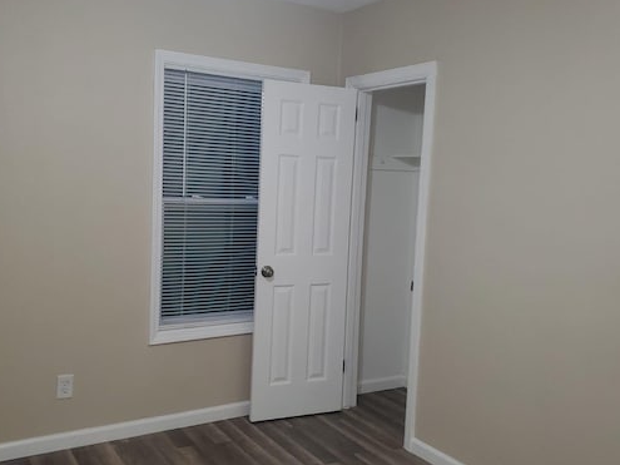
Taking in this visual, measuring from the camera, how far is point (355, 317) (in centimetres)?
402

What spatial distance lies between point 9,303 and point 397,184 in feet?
8.76

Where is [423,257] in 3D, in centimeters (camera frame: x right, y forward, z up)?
(63, 333, -14)

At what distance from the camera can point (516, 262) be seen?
9.34 feet

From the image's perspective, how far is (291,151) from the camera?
3.62m

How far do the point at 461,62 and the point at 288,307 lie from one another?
68.1 inches

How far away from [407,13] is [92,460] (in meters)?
3.02

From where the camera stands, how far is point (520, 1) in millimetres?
2825

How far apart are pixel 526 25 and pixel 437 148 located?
2.44 feet

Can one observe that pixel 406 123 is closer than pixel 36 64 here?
No

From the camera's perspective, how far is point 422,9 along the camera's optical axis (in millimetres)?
3375

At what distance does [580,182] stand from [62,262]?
2.55 metres

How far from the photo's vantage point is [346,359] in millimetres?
3979

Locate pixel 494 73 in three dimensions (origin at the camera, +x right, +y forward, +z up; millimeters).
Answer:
(893, 2958, 773)

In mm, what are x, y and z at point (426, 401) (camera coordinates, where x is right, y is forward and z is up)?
(649, 3341, -946)

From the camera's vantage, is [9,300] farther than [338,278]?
No

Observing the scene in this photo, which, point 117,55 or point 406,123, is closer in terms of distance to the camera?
point 117,55

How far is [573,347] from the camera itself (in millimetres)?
2594

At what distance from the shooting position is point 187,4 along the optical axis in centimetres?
340

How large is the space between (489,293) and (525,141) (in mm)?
754

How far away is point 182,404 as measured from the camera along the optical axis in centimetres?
357
